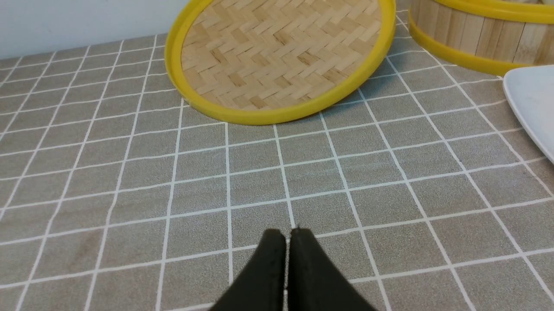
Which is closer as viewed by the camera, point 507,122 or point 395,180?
point 395,180

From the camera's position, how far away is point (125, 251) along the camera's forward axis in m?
0.288

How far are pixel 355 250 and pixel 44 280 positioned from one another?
21.9cm

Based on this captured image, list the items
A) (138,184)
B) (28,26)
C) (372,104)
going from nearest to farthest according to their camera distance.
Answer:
(138,184) → (372,104) → (28,26)

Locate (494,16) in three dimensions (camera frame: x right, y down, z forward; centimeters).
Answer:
(20.6, -13.8, 37.6)

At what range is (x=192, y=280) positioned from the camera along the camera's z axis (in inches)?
10.38

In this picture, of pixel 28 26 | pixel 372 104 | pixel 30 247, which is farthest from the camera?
pixel 28 26

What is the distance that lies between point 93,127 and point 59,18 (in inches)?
9.32

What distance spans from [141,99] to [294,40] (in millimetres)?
188

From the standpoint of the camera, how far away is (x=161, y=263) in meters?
0.277

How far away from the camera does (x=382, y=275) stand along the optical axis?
253 mm

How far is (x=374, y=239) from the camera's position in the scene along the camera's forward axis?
27.4 cm

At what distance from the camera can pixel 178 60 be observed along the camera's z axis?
45.5 centimetres

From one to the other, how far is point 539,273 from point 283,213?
17.1cm

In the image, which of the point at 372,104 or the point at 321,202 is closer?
the point at 321,202

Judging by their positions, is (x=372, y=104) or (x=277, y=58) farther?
(x=277, y=58)

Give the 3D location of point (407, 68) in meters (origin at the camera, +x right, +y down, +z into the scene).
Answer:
(0.143, -0.102, 0.436)

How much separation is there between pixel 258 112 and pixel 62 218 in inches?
7.59

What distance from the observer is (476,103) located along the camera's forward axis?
37.8cm

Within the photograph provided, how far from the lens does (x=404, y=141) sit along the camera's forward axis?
13.65 inches

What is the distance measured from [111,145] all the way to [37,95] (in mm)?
165

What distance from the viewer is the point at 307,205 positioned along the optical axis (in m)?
0.303

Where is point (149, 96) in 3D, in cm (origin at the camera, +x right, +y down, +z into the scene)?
(-14.6, -7.3, 44.6)
